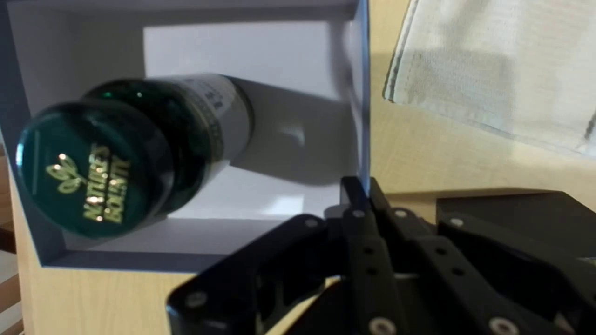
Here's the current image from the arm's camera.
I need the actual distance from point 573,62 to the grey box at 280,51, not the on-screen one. 26.8cm.
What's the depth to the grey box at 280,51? 17.3cm.
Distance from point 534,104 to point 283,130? 25.0cm.
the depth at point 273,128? 18.5cm.
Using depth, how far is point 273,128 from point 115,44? 9.2cm.
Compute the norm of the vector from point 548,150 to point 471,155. 6.7cm.
